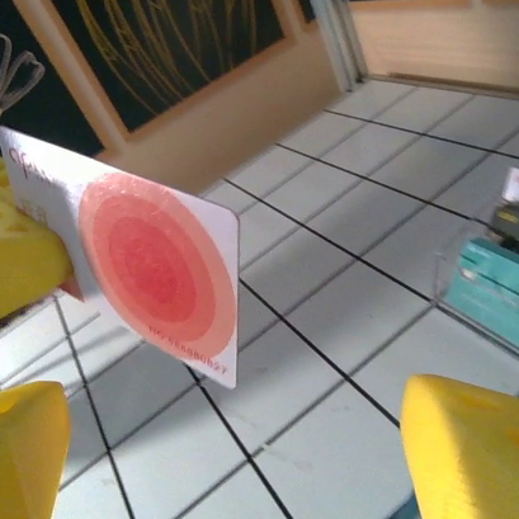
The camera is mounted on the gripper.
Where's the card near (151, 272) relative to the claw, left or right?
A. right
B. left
B. left
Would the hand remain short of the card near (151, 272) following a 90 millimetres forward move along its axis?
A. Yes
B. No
B. No
